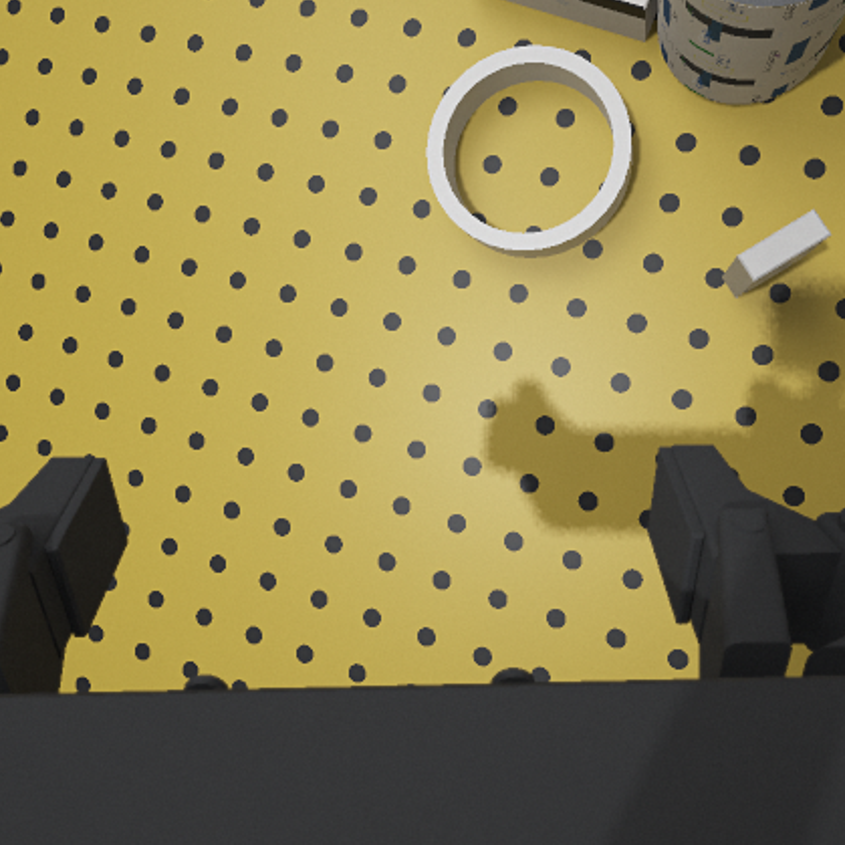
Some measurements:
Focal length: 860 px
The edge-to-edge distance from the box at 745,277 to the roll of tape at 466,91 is 5.6 cm.
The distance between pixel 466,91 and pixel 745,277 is 15.0 cm.
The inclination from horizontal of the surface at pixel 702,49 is 90 deg.
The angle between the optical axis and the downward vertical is 15 deg.
